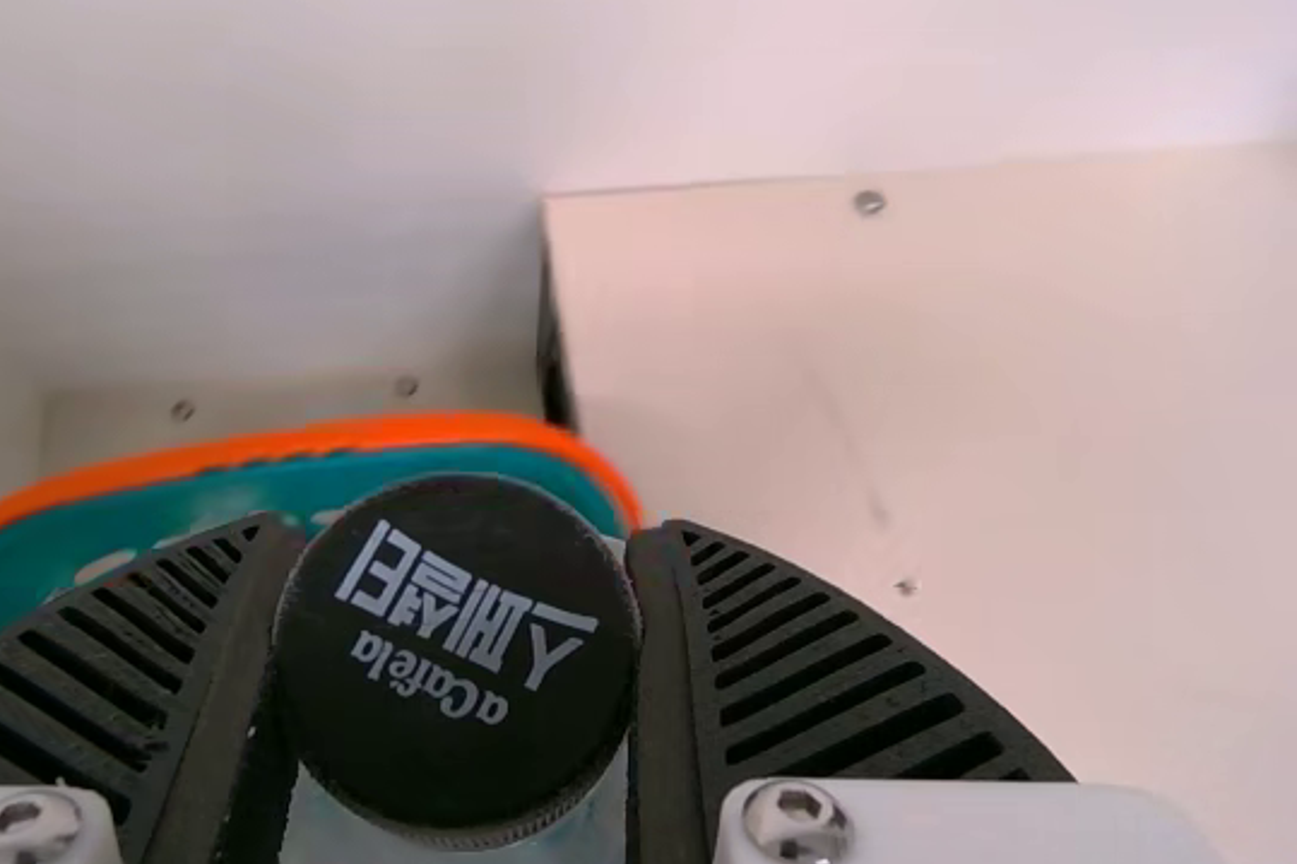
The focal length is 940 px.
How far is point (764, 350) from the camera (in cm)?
45.2
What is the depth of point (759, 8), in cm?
39.6
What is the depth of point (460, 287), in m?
0.549
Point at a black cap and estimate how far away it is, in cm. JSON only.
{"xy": [458, 634], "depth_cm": 9.7}
